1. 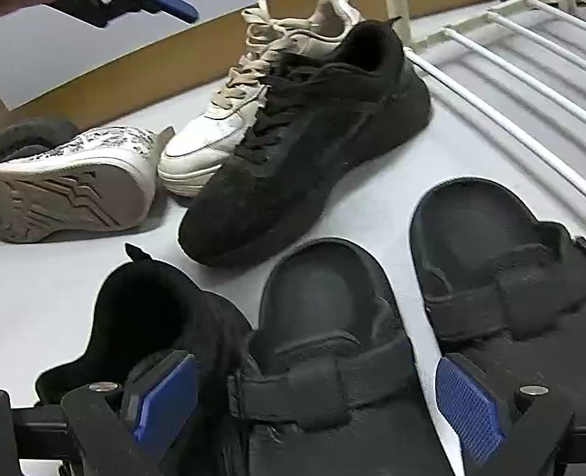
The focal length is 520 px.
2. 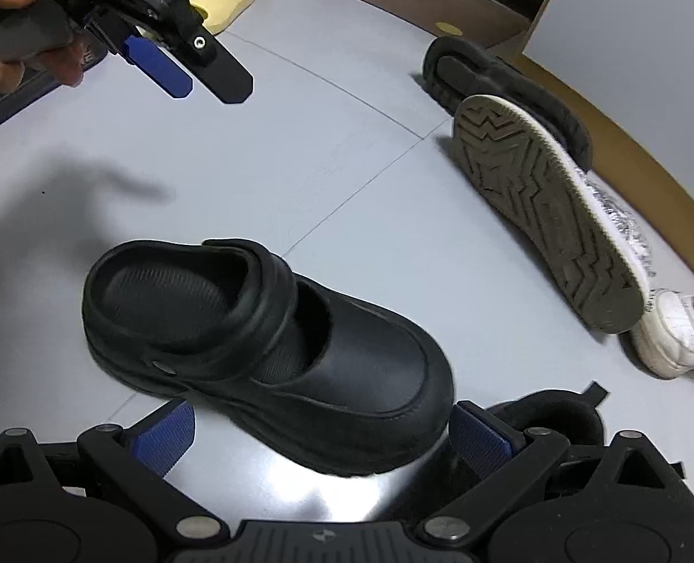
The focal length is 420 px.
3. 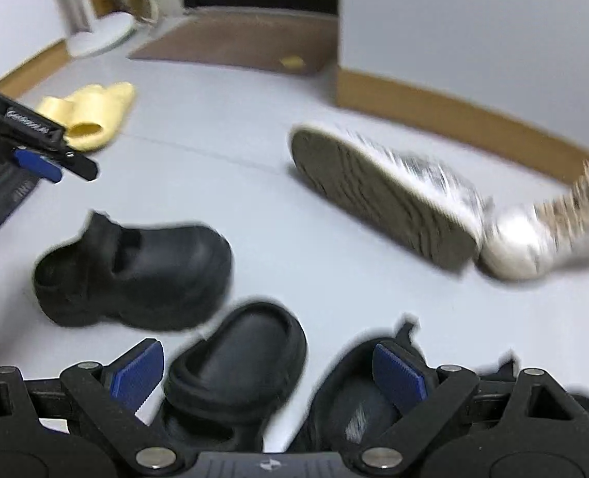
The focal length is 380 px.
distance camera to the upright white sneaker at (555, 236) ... 41.1 centimeters
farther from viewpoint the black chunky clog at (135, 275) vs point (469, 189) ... point (469, 189)
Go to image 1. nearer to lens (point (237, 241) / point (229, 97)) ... point (237, 241)
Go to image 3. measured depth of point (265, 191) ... 55.6 centimeters
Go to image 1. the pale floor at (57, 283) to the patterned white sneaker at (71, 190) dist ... 10.3 centimeters
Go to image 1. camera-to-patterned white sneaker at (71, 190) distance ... 50.4 centimeters
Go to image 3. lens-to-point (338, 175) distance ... 49.7 centimeters
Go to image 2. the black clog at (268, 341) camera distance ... 20.1 centimeters
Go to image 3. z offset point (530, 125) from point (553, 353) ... 15.2 centimeters
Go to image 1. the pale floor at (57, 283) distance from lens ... 52.7 centimeters
